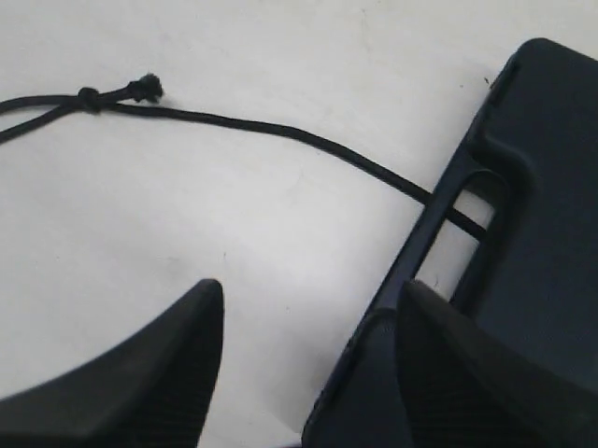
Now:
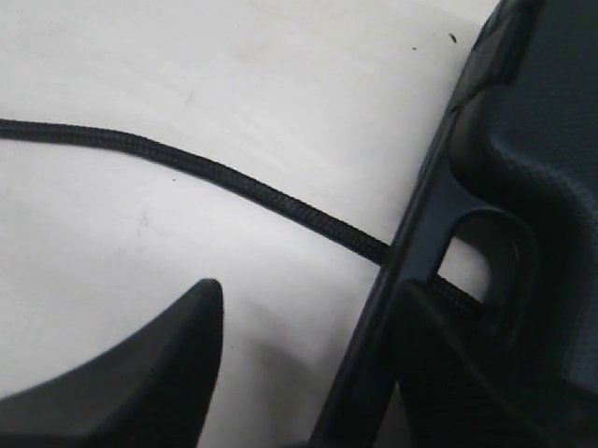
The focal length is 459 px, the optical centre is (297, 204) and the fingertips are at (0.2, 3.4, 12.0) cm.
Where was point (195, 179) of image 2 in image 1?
[330, 155]
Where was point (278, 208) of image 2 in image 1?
[373, 172]
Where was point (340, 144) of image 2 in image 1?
[410, 138]
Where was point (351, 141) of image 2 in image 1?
[417, 136]
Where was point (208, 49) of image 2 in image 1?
[339, 80]
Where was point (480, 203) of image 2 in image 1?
[481, 167]
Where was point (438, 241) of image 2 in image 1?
[454, 189]
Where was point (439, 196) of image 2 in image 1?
[458, 165]
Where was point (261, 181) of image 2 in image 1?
[364, 156]
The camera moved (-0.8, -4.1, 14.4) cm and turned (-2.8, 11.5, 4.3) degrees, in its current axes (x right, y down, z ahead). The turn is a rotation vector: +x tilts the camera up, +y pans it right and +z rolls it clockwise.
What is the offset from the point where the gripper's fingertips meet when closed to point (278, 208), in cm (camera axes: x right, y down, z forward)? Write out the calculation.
In image 1: (373, 172)
Lens distortion: small
Corrected for the turn = (373, 172) rotated by (2.8, -11.5, -4.3) degrees = (277, 148)
Shift in y = 148 - 208 = -60 px
Pixels from centre = 148 - 204 = -56 px
Depth = (focal length * move down - pixels from centre * move ahead) / shift = (459 * (-4.1) - (-56) * 14.4) / (-60) = (-1881.9 - (-806.4)) / (-60) = -1075.5 / (-60) = 17.9 cm
Right of the camera = (x - centre x) * depth / focal length = (278 - 297) * 17.9 / 459 = -0.7 cm
Down from the camera = (y - centre y) * depth / focal length = (208 - 204) * 17.9 / 459 = 0.2 cm
From the fingertips = (right, down, depth) - fingertips = (-0.7, 0.2, 17.9) - (0.2, 3.4, 12.0) = (-0.9, -3.2, 5.9) cm
Between the fingers? no
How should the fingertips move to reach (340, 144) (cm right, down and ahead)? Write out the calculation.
In image 1: (410, 138)
Lens distortion: small
Corrected for the turn = (410, 138) rotated by (2.8, -11.5, -4.3) degrees = (310, 112)
Shift in y = 112 - 144 = -32 px
Pixels from centre = 112 - 204 = -92 px
Depth = (focal length * move down - pixels from centre * move ahead) / shift = (459 * (-4.1) - (-92) * 14.4) / (-32) = (-1881.9 - (-1324.8)) / (-32) = -557.1 / (-32) = 17.4 cm
Right of the camera = (x - centre x) * depth / focal length = (340 - 297) * 17.4 / 459 = 1.6 cm
Down from the camera = (y - centre y) * depth / focal length = (144 - 204) * 17.4 / 459 = -2.3 cm
From the fingertips = (right, down, depth) - fingertips = (1.6, -2.3, 17.4) - (0.2, 3.4, 12.0) = (1.4, -5.7, 5.4) cm
Between the fingers? no
